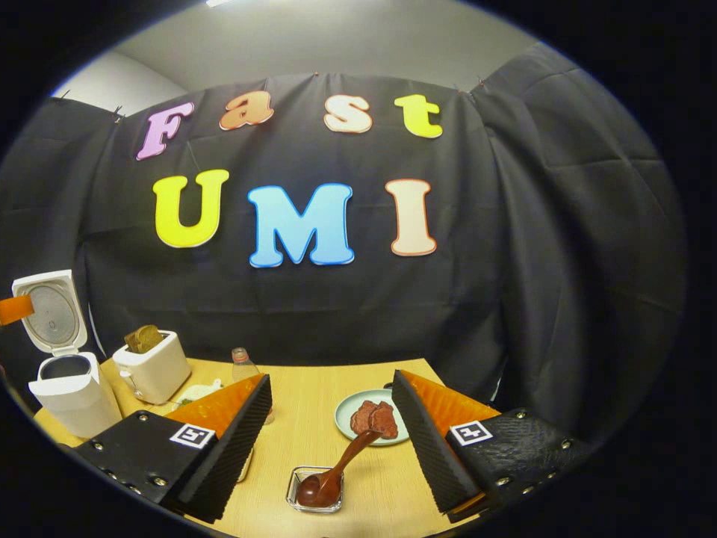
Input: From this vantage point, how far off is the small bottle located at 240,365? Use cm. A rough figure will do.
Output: 37
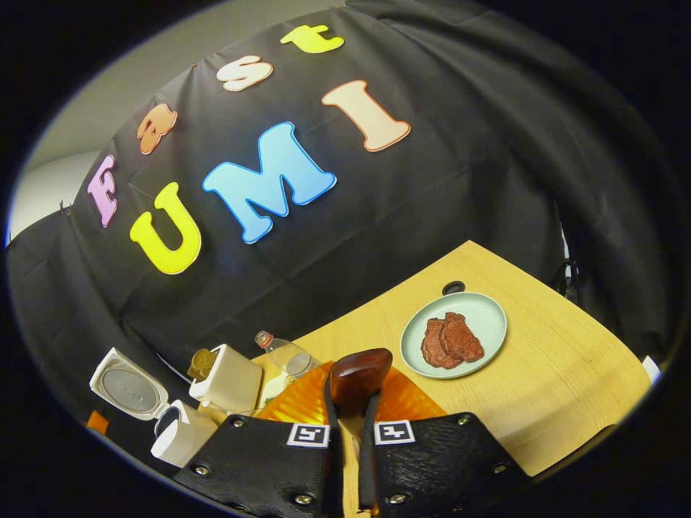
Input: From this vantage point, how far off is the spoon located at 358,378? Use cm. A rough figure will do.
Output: 9
